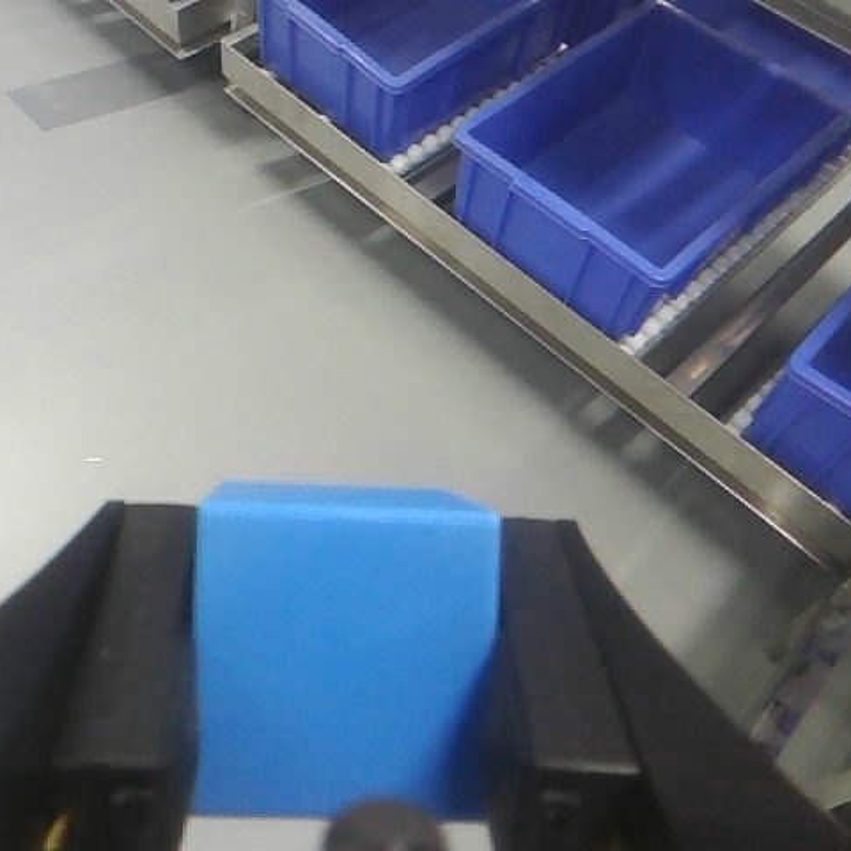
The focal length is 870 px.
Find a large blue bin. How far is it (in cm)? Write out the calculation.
Pixel: (610, 176)
Edges: (512, 260), (749, 53)
Size in pixels = √((749 − 512)² + (260 − 53)²) = 315 px
Physical size ≈ 50.3 cm
Depth = focal length × physical size ÷ size in pixels = 870 × 50.3 ÷ 315 = 138.9 cm
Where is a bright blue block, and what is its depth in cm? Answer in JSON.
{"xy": [346, 601], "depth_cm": 11.6}
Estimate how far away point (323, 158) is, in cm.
149.5
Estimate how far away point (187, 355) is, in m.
1.362
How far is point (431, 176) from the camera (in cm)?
144.8
